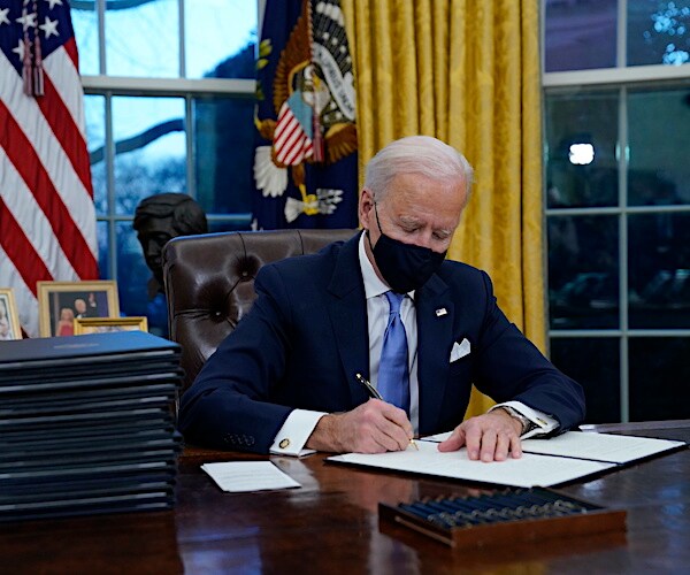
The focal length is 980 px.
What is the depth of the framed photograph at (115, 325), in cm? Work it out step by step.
Edge pixels: (73, 326), (147, 324)
Actual span ≈ 21.7 cm
Span in pixels = √((147 - 73)² + (326 - 324)²) = 74 px
Depth = focal length · actual span / span in pixels = 980 · 21.7 / 74 = 287.4 cm
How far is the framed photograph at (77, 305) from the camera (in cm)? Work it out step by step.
Edge pixels: (38, 308), (119, 308)
Actual span ≈ 24.8 cm
Span in pixels = 119 - 38 = 81 px
Depth = focal length · actual span / span in pixels = 980 · 24.8 / 81 = 300.0 cm
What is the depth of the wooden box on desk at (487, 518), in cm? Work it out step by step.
Edge pixels: (412, 530), (623, 510)
Actual span ≈ 21.6 cm
Span in pixels = √((623 - 412)² + (530 - 510)²) = 212 px
Depth = focal length · actual span / span in pixels = 980 · 21.6 / 212 = 99.8 cm
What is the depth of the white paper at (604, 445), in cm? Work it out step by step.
Edge pixels: (523, 450), (685, 443)
Actual span ≈ 26.4 cm
Span in pixels = √((685 - 523)² + (450 - 443)²) = 162 px
Depth = focal length · actual span / span in pixels = 980 · 26.4 / 162 = 159.7 cm
